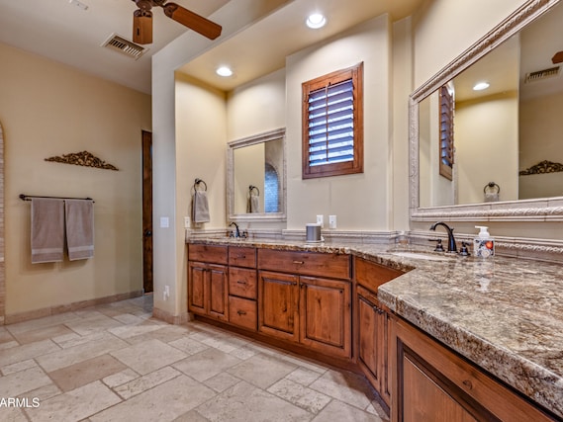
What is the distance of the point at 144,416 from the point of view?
1.70m

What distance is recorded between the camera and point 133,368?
7.41 ft

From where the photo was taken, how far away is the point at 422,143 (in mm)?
2297

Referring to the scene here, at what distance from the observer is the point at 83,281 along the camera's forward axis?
152 inches

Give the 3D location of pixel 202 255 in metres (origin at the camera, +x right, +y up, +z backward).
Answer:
(-0.84, -0.47, -3.15)

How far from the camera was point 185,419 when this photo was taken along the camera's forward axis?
1.68 m

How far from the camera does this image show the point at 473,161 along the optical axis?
1812 mm

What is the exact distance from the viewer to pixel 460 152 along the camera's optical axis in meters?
1.91

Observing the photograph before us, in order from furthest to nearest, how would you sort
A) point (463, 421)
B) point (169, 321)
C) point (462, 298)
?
1. point (169, 321)
2. point (462, 298)
3. point (463, 421)

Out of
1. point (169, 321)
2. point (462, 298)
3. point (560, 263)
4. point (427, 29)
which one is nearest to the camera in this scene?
point (462, 298)

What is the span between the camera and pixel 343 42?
263cm

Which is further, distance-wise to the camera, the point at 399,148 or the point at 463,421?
the point at 399,148

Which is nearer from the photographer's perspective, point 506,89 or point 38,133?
point 506,89

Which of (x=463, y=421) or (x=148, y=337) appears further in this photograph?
(x=148, y=337)

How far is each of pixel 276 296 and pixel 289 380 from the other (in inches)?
25.3

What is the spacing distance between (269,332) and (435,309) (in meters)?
2.07

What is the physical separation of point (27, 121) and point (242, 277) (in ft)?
10.3

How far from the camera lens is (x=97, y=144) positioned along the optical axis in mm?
4007

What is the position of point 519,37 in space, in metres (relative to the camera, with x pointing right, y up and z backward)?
(1.21, 0.88, -1.49)

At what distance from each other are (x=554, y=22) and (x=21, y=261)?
16.0ft

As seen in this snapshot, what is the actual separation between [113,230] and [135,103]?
190 centimetres

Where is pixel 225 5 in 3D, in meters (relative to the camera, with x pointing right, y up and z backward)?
(-0.52, 1.89, -2.73)

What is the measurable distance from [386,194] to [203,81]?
2.52m
